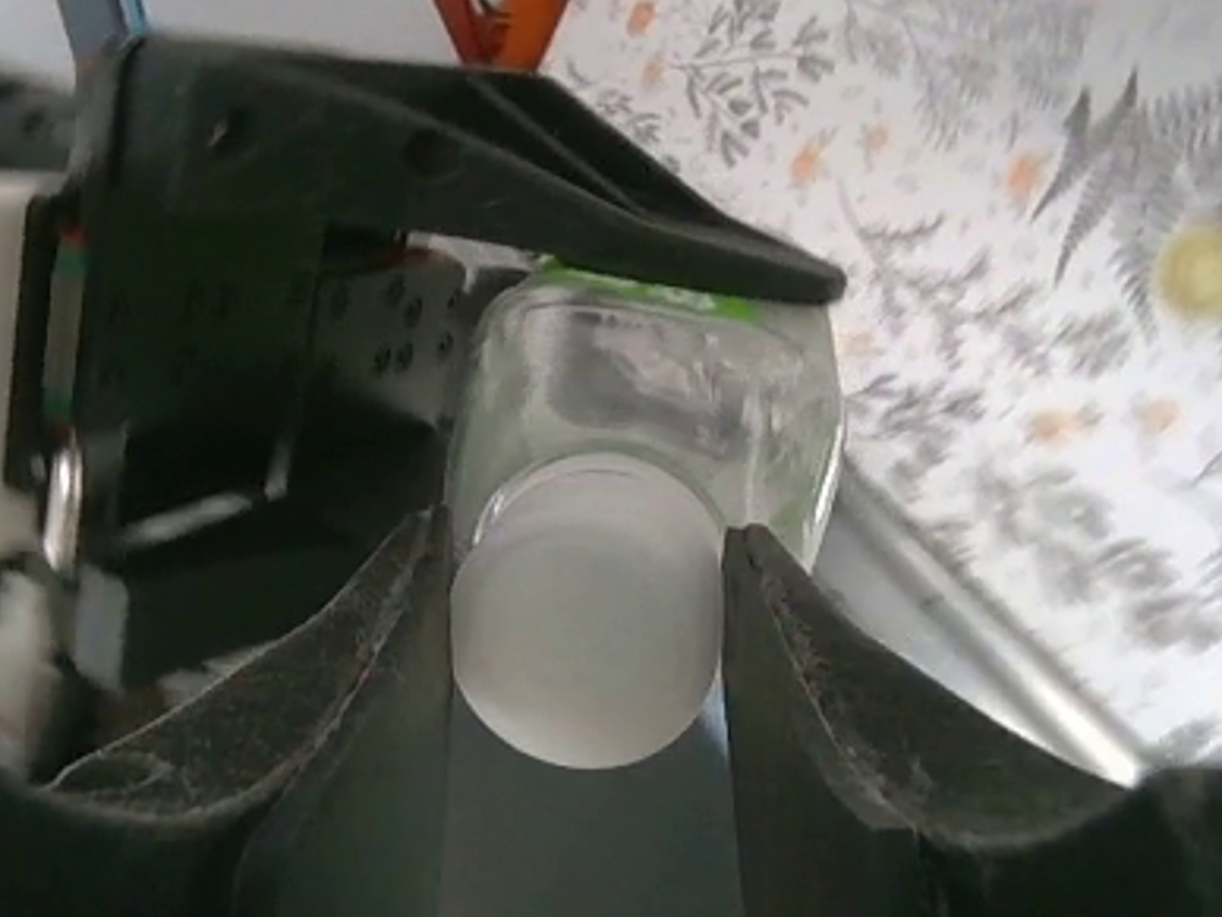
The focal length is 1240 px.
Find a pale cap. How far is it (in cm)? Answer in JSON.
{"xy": [584, 647], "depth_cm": 14.3}
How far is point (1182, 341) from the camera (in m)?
0.40
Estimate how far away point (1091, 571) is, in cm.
41.8
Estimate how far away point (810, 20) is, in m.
0.57
